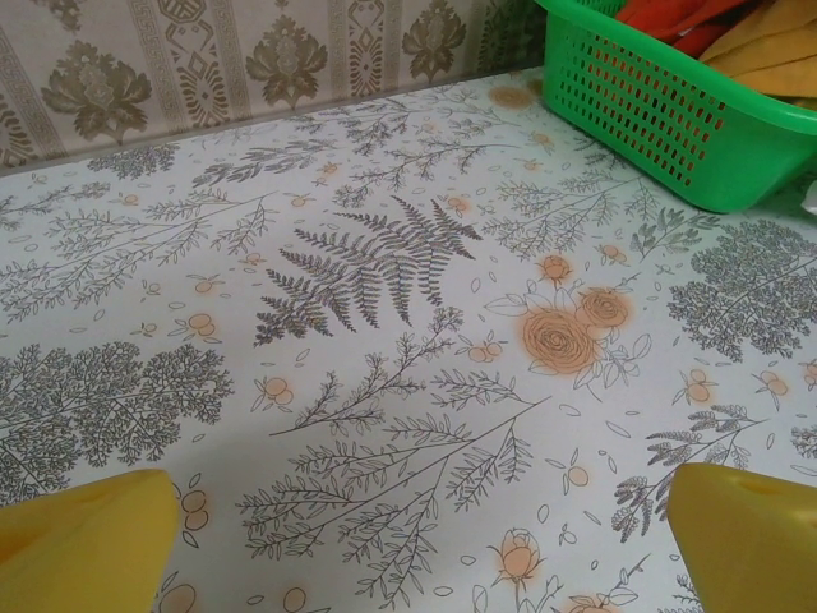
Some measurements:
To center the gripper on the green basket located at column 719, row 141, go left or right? right
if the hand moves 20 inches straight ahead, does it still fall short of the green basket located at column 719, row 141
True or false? false
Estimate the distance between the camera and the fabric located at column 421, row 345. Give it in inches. 10.5
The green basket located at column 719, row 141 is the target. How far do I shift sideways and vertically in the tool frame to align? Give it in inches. 7.6 to the right, 1.2 up
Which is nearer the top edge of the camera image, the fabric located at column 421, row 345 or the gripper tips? the fabric located at column 421, row 345
